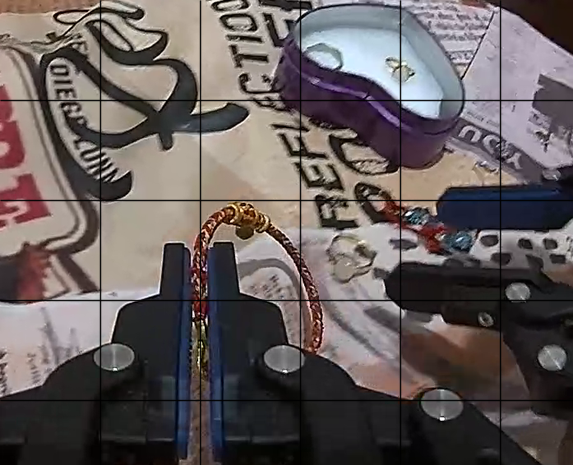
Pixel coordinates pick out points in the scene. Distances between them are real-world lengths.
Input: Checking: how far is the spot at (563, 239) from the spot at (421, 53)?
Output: The spot at (563, 239) and the spot at (421, 53) sit about 13.6cm from each other.
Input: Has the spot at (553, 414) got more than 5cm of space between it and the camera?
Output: yes
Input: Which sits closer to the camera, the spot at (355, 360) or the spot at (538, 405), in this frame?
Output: Weighing the spot at (355, 360) against the spot at (538, 405) for camera distance, the nearer is the spot at (538, 405).
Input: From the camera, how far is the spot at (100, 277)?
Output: The distance from the camera to the spot at (100, 277) is 18.5cm.
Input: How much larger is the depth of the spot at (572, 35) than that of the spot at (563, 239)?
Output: Along the optical axis, the spot at (572, 35) is offset behind the spot at (563, 239) by 154.4cm.
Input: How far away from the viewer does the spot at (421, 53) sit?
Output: From the viewpoint of this photo, the spot at (421, 53) is 28.1cm away.
